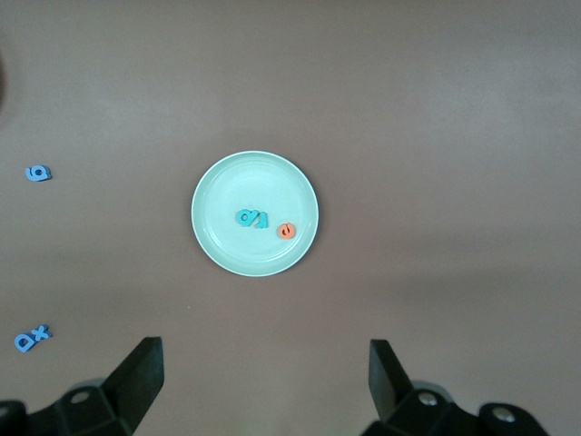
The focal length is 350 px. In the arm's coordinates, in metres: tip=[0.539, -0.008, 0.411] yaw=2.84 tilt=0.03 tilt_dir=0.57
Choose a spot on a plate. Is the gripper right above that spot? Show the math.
Plate: at (252, 193)
Spot straight below the gripper: (289, 220)
Gap right in the image ~ -0.058 m
Gap up in the image ~ 0.045 m
Image right, in the arm's axes = (cos(yaw), sin(yaw)) = (cos(2.84), sin(2.84)) = (-0.955, 0.297)
Image up, in the arm's axes = (-sin(yaw), cos(yaw)) = (-0.297, -0.955)
Move = gap right * image right + gap up * image up = -0.058 * (-0.955, 0.297) + 0.045 * (-0.297, -0.955) = (0.042, -0.060) m
Goal = tip + move = (0.539, -0.008) + (0.042, -0.060) = (0.581, -0.068) m
Length of the move = sqrt(0.042**2 + (-0.060)**2) = 0.073 m
Lined up (within 0.02 m)? 0.073 >= 0.02, so no
